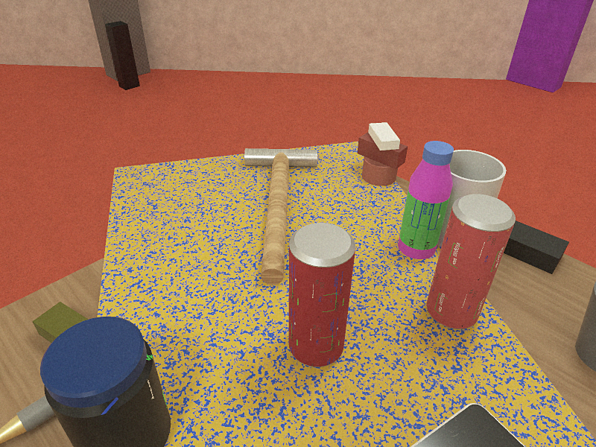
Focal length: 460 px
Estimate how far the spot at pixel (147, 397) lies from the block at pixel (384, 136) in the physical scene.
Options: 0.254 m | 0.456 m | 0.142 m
0.456 m
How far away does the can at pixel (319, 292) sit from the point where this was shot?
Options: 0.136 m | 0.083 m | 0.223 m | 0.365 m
0.365 m
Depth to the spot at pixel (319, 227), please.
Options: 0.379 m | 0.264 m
0.379 m
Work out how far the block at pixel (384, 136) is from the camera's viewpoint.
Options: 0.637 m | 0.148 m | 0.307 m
0.637 m
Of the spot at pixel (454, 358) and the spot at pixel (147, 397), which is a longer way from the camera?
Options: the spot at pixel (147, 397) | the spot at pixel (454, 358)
the spot at pixel (454, 358)
